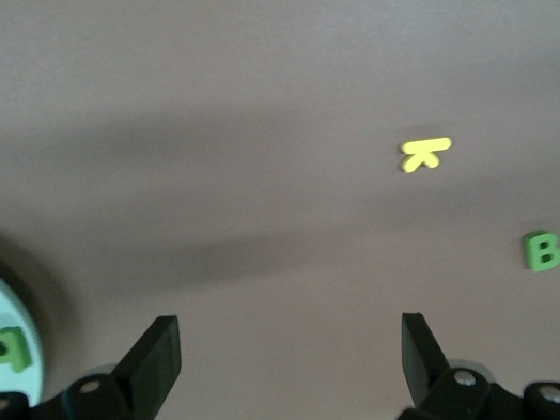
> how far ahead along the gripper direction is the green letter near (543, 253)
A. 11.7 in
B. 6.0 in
B
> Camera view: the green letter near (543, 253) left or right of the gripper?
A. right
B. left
A
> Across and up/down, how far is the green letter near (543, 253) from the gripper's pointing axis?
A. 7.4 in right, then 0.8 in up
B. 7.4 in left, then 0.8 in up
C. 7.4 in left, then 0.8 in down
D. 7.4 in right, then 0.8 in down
D
